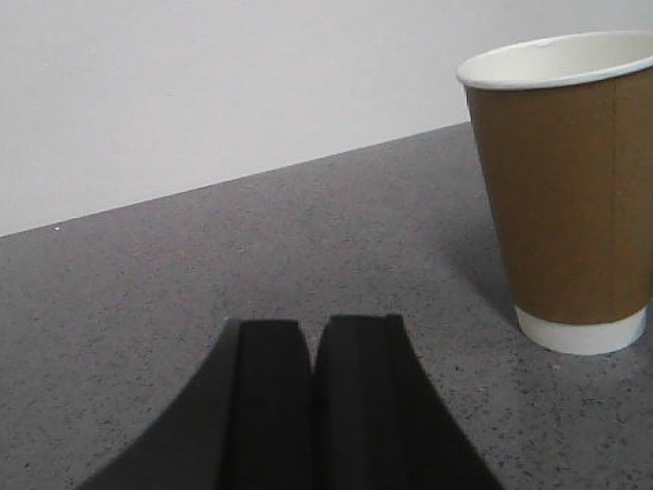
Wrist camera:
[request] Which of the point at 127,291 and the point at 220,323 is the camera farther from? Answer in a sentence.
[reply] Seen from the camera, of the point at 127,291 and the point at 220,323 the further one is the point at 127,291.
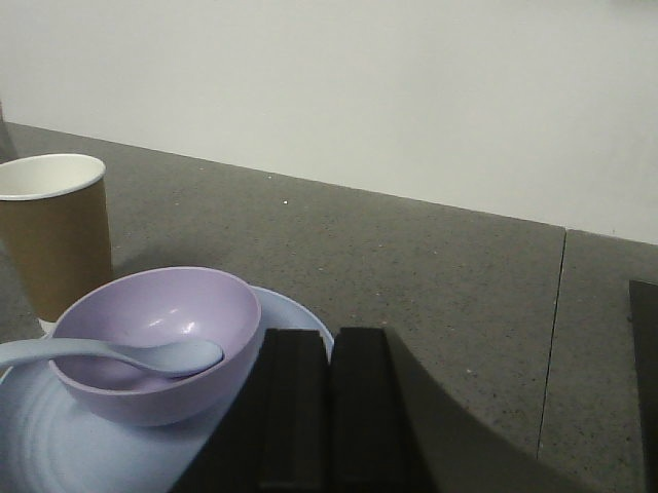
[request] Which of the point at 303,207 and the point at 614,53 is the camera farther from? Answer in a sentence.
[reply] Seen from the camera, of the point at 303,207 and the point at 614,53 the further one is the point at 303,207.
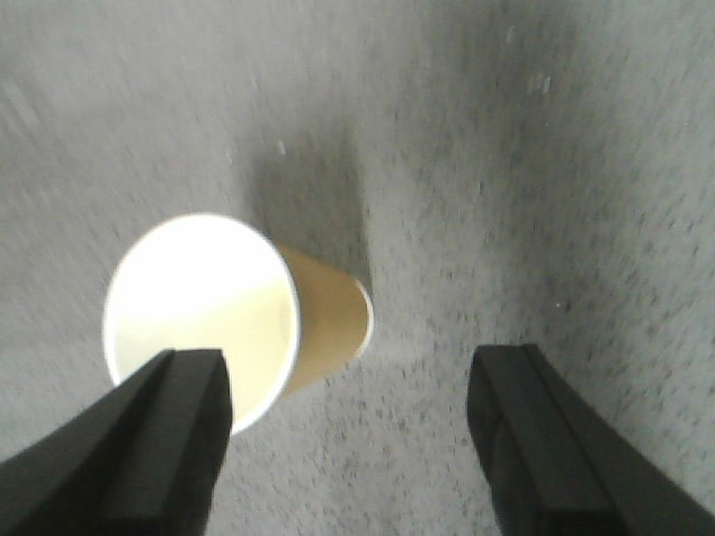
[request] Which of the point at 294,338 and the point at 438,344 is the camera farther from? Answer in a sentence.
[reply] Seen from the camera, of the point at 294,338 and the point at 438,344 the further one is the point at 438,344.
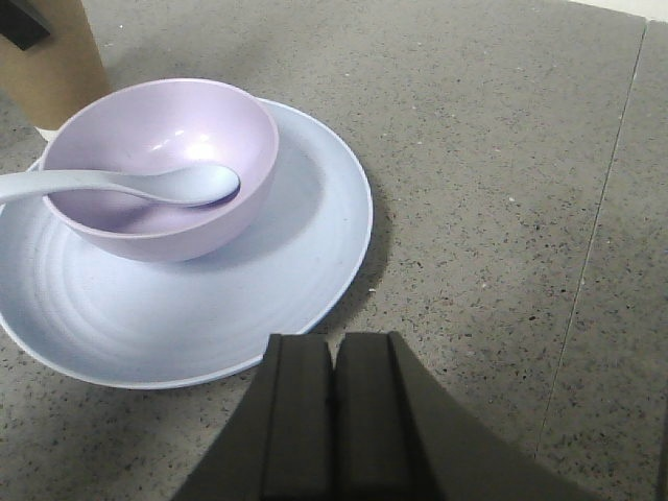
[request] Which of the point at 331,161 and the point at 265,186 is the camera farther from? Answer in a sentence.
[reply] Seen from the camera, of the point at 331,161 and the point at 265,186 the further one is the point at 331,161.
